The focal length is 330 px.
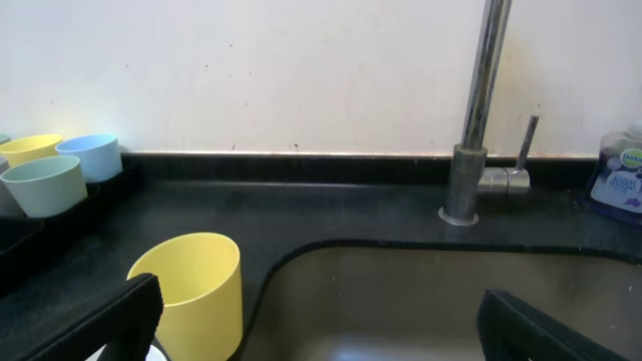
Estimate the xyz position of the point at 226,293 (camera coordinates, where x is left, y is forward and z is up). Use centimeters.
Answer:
(6.4, 22.5, -7.5)

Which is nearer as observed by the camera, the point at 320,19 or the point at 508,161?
the point at 320,19

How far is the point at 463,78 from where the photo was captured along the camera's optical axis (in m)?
0.436

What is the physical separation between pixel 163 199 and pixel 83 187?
101 mm

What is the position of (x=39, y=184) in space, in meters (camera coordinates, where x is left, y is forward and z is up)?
(0.313, 0.364, 0.000)

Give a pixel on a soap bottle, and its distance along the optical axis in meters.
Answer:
[617, 175], 0.406 meters

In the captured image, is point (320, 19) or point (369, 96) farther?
point (369, 96)

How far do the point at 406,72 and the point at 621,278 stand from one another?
0.326 m

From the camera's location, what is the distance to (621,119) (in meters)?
0.449

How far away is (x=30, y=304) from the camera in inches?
12.36

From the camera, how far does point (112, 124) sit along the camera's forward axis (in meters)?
0.515

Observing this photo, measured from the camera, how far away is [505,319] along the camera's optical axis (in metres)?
0.084

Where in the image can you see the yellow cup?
[190, 291]

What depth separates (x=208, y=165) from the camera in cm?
51.5

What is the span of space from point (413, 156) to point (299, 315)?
0.289 m

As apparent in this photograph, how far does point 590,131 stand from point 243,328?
1.708ft

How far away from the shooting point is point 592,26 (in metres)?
0.403

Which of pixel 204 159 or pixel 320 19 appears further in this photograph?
pixel 204 159

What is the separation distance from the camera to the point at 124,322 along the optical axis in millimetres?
79
